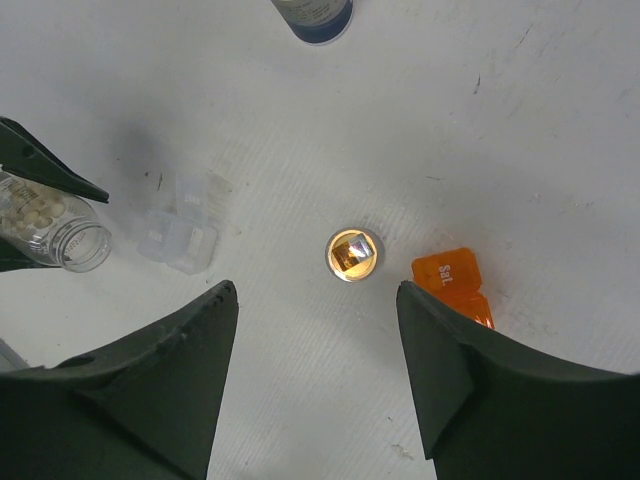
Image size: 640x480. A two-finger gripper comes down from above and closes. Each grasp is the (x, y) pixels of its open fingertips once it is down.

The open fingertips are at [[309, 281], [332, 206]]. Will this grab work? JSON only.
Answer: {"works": false, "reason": "slips"}

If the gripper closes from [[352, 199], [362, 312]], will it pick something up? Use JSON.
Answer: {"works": true}

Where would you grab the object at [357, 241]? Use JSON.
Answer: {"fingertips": [[347, 217], [357, 295]]}

